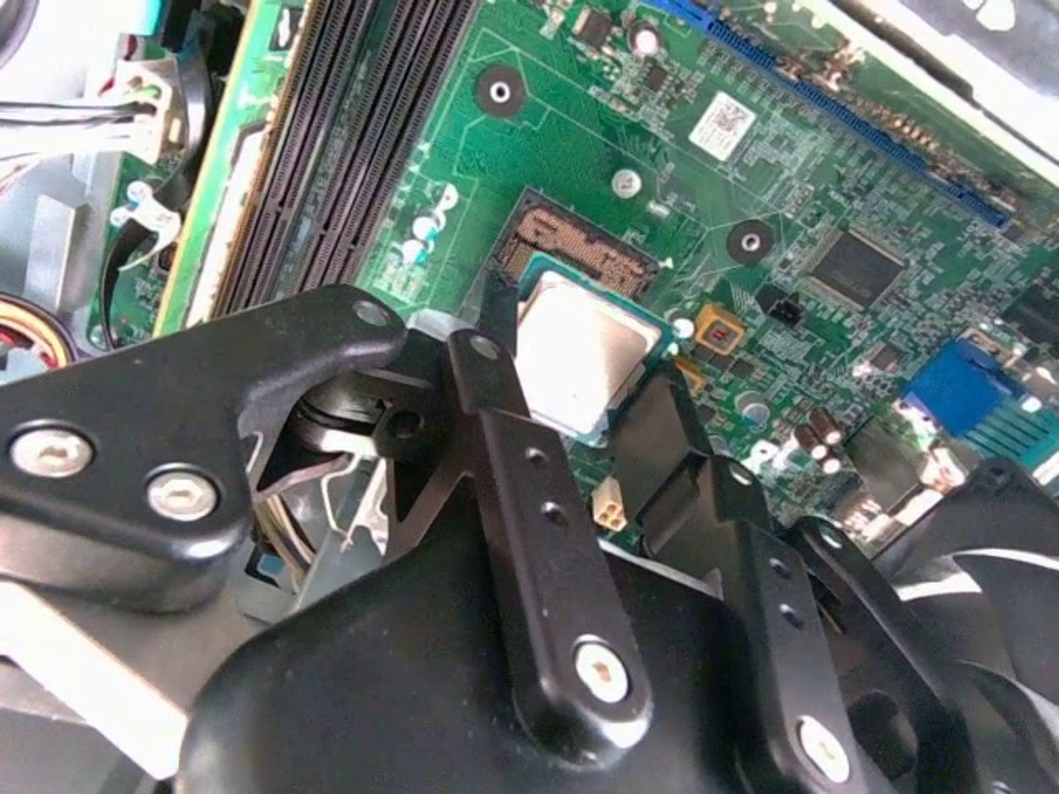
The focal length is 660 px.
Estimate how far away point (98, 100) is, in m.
0.135
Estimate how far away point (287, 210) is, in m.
0.171
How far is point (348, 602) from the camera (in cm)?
6.5
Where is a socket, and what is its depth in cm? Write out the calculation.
Pixel: (571, 250)
Opposite edges: (505, 225), (643, 294)
Apparent size = √((643 - 505)² + (294 - 225)²) = 154 px
Actual size ≈ 4.2 cm
Depth = focal length · actual size / apparent size = 660 · 4.2 / 154 = 18.0 cm
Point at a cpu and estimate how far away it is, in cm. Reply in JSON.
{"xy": [584, 356], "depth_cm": 15.2}
